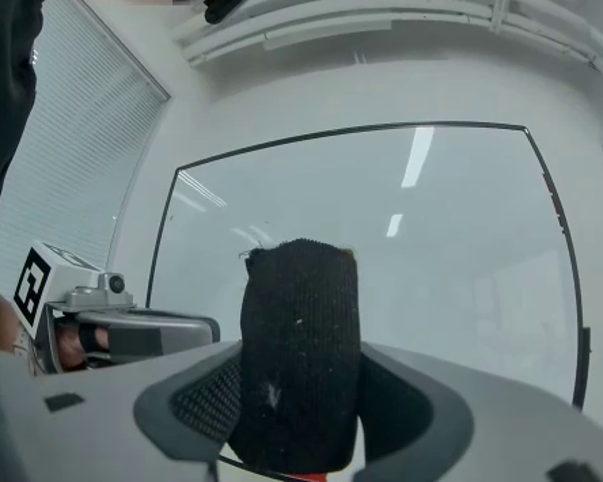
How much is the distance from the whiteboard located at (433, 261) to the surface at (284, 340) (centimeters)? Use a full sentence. The whiteboard located at (433, 261) and the surface at (284, 340) are 41.8cm apart.
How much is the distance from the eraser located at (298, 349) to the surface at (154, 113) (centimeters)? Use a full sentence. The eraser located at (298, 349) and the surface at (154, 113) are 146.9cm apart.
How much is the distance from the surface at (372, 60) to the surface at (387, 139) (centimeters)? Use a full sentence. The surface at (372, 60) and the surface at (387, 139) are 110.7cm apart.
